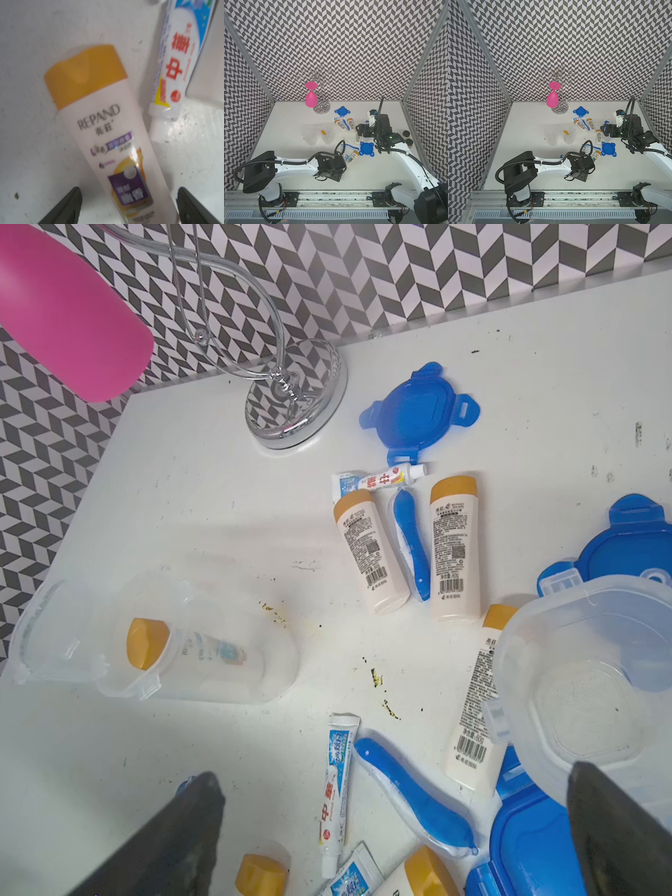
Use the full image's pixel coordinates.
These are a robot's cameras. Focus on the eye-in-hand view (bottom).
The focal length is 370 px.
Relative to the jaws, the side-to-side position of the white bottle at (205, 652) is four inches to the left.
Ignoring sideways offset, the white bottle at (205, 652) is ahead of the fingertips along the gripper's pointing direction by five inches.
